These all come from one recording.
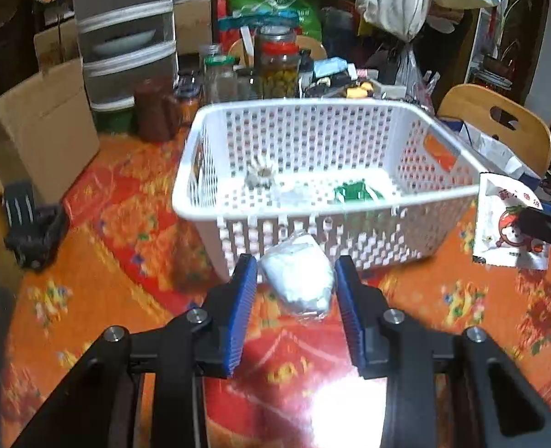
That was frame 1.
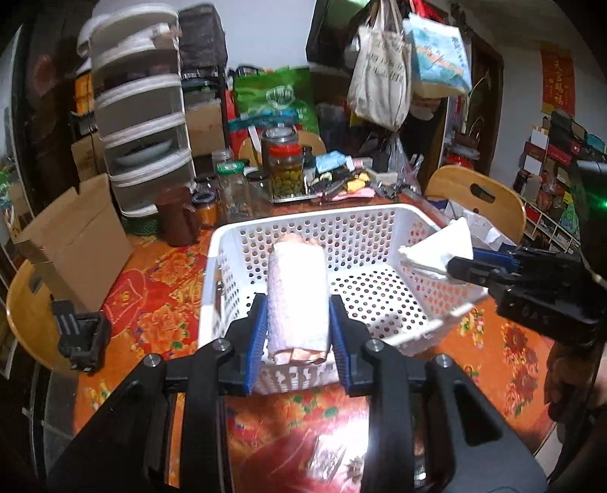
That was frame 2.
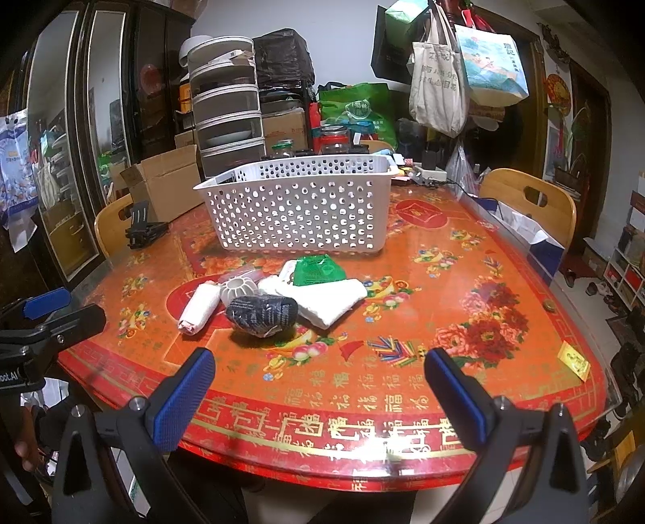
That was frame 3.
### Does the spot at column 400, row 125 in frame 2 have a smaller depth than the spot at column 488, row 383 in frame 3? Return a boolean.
False

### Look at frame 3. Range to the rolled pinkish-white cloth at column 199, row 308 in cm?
24.9 cm

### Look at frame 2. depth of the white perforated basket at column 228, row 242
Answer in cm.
30.6 cm

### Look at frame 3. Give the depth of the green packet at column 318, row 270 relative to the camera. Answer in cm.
30.9 cm

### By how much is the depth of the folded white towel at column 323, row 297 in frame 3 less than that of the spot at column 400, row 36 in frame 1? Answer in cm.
45.0 cm

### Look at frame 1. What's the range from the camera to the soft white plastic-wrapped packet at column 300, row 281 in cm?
10.8 cm

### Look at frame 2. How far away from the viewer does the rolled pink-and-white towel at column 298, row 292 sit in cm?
11.4 cm

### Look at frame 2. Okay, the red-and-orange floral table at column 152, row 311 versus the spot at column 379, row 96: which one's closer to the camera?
The red-and-orange floral table at column 152, row 311

